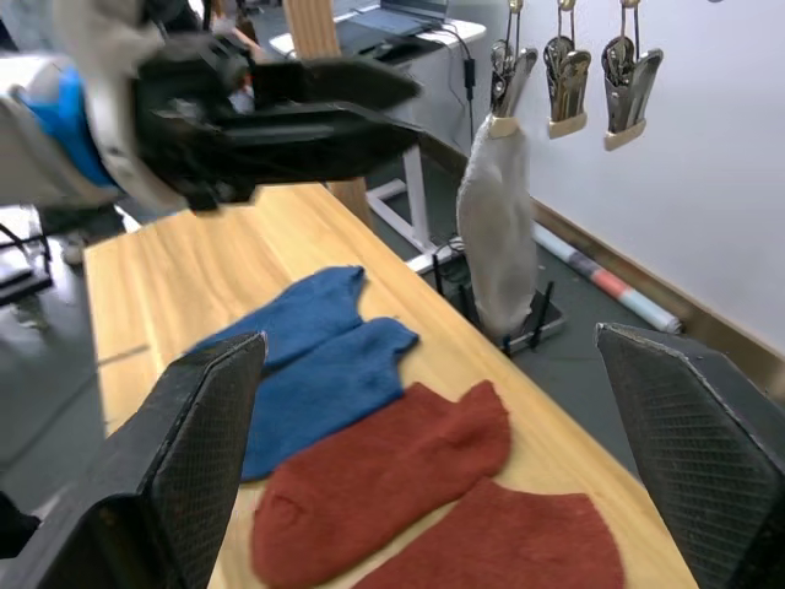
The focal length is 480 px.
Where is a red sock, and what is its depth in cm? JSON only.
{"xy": [341, 497], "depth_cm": 30.0}
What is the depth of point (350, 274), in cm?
46.1
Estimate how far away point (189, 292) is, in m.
0.496
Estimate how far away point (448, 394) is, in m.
0.357
